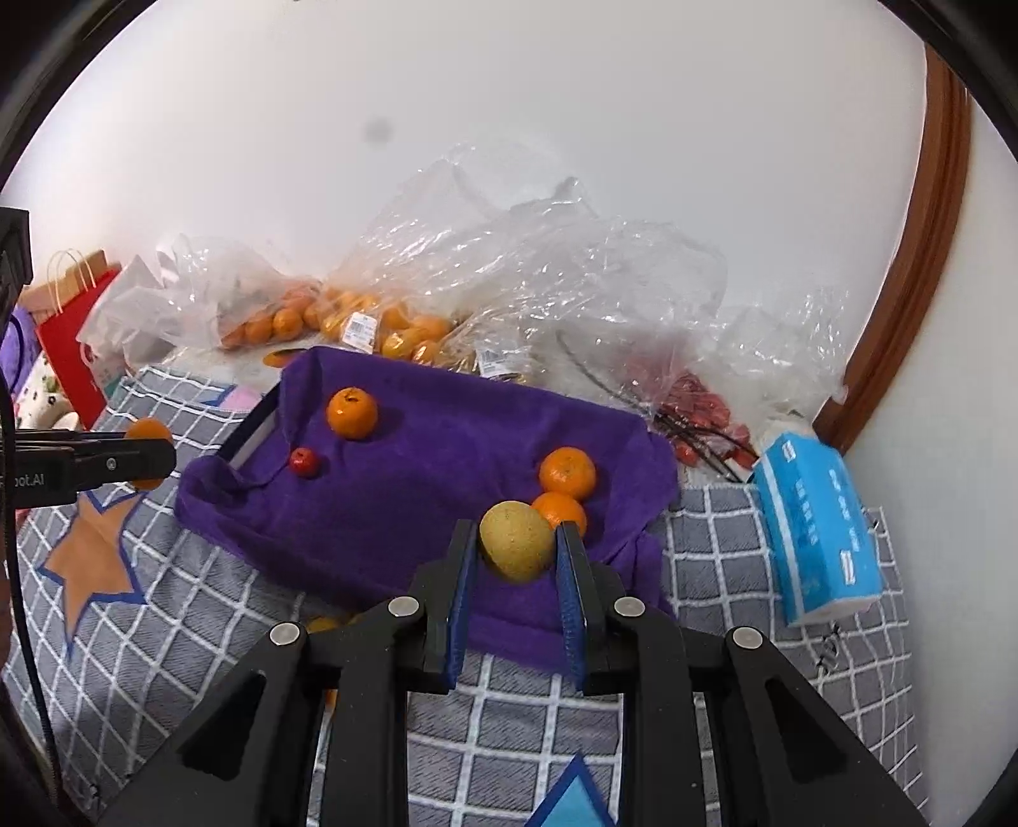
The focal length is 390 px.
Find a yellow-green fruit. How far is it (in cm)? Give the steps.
Pixel: (517, 538)
Opposite edges: (487, 511), (545, 569)
Span in pixels = sqrt((545 - 487)**2 + (569 - 511)**2) = 82 px
Actual span ~ 2.4 cm
Distance from the camera = focal length * actual span / span in pixels = 390 * 2.4 / 82 = 11.4 cm
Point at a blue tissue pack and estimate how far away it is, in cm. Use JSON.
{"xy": [821, 544], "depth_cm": 21.1}
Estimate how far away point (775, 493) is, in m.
0.277
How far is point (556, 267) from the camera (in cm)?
31.7
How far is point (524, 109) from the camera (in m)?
0.305
